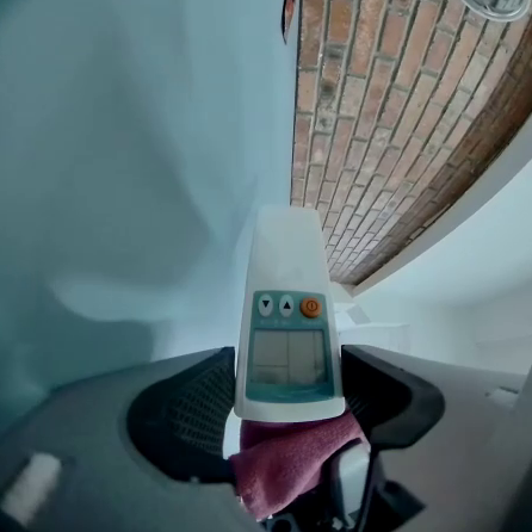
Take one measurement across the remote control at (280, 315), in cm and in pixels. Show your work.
Actual size: about 5.0 cm
Edges: (242, 320), (333, 310)
Apparent size = sqrt((333 - 242)^2 + (320 - 310)^2) = 92 px
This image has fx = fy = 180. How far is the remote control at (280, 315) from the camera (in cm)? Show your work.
Depth = focal length * actual size / apparent size = 180 * 5.0 / 92 = 9.8 cm
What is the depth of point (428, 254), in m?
0.719
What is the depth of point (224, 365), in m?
0.074
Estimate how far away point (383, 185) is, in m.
0.590
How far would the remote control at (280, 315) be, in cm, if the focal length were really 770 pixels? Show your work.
Depth = focal length * actual size / apparent size = 770 * 5.0 / 92 = 41.8 cm
